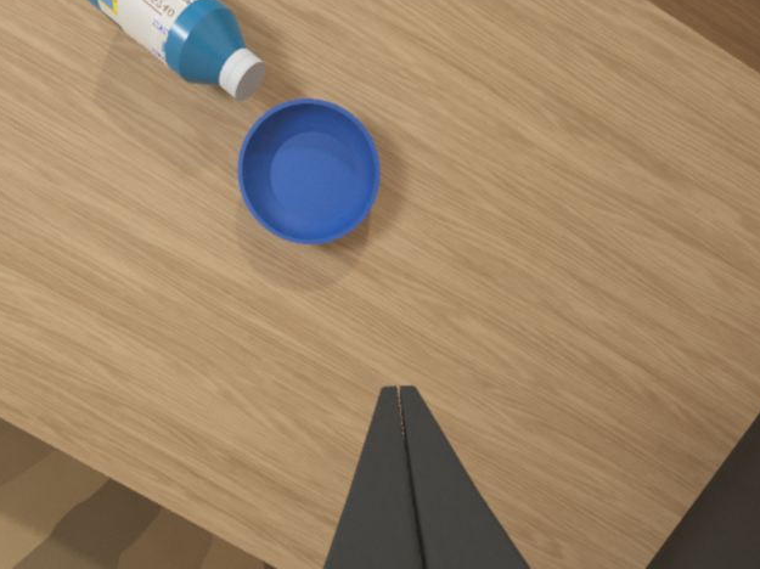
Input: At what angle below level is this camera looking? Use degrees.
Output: about 82 deg
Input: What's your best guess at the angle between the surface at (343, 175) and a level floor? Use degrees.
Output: about 0 deg
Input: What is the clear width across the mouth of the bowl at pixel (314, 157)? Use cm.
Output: about 9 cm
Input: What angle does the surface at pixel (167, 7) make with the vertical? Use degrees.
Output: about 89 deg
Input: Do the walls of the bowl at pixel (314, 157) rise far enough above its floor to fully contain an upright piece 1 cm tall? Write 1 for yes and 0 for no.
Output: 1
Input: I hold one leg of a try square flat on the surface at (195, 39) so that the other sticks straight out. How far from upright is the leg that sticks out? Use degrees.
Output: about 33 deg
